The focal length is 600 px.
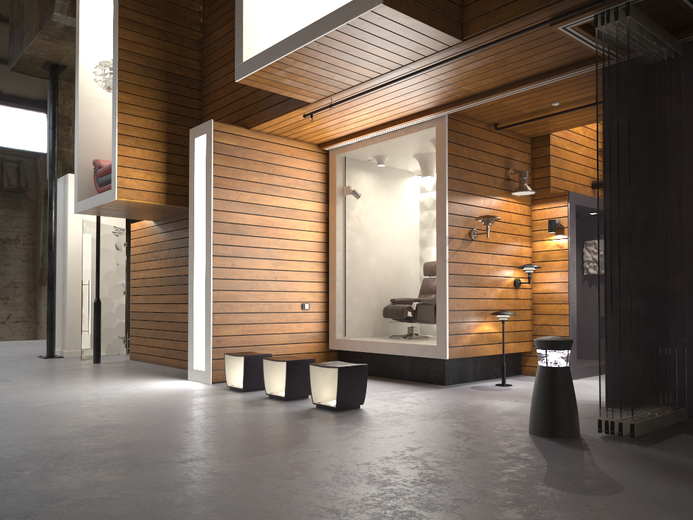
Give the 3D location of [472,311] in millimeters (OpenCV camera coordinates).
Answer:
(1439, 242, 6870)

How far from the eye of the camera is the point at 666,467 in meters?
3.40

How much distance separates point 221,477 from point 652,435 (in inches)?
118

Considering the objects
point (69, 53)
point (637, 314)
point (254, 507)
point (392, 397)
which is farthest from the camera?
point (69, 53)

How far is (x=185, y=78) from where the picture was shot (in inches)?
317

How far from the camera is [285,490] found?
9.77ft

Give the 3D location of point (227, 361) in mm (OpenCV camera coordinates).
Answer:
(-1297, 778, 6547)

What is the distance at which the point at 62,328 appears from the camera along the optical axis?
34.7ft

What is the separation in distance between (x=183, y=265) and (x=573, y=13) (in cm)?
606

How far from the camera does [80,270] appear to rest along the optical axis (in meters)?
10.6

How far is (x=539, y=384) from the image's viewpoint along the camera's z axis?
4255 mm

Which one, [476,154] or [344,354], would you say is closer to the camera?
[476,154]

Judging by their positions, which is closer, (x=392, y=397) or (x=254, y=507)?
(x=254, y=507)

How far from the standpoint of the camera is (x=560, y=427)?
413 cm

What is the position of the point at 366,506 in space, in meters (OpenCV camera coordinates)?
(0.09, 0.99, 2.75)

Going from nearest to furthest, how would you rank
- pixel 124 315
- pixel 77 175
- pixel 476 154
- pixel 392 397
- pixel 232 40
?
pixel 392 397
pixel 476 154
pixel 232 40
pixel 77 175
pixel 124 315

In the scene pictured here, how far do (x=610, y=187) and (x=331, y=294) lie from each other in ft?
14.5

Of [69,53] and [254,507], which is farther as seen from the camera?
[69,53]

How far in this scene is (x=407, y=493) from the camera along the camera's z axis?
294cm

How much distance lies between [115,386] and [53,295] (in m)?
4.48

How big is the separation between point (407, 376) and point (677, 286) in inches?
133

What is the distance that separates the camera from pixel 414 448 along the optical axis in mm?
3844

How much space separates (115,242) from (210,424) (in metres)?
7.11
